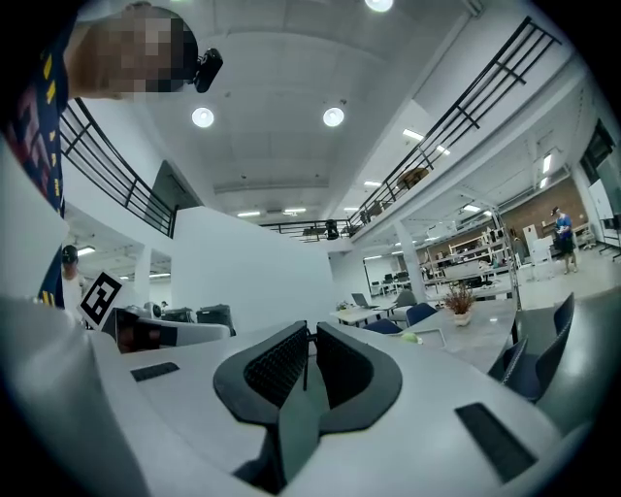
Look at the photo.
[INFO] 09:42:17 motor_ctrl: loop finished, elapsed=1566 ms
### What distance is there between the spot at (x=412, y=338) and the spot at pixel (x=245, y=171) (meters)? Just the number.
6.75

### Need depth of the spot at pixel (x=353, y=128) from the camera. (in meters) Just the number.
3.97

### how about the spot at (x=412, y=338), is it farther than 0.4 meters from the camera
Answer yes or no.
yes

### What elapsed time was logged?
1566 ms

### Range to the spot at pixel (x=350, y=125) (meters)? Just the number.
3.99

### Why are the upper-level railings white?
They're black, not white.

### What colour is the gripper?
Black.

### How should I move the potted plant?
Hold it by the pot and keep it upright so the stems aren't crushed.

